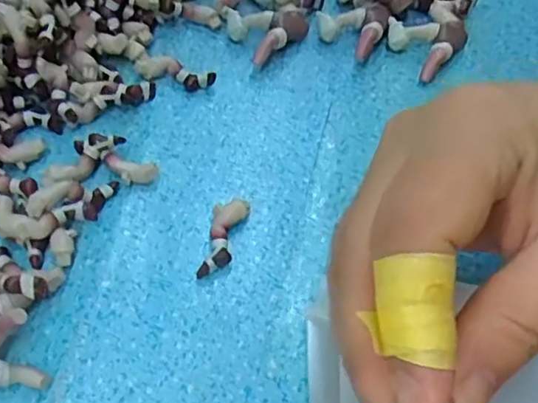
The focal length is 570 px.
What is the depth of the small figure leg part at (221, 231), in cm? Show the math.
Edge pixels: (233, 199), (213, 272)
Actual span ≈ 3.0 cm
Apparent span = √((233 - 213)² + (272 - 199)²) = 76 px
Distance from the camera = focal length · actual span / apparent span = 570 · 3.0 / 76 = 22.5 cm
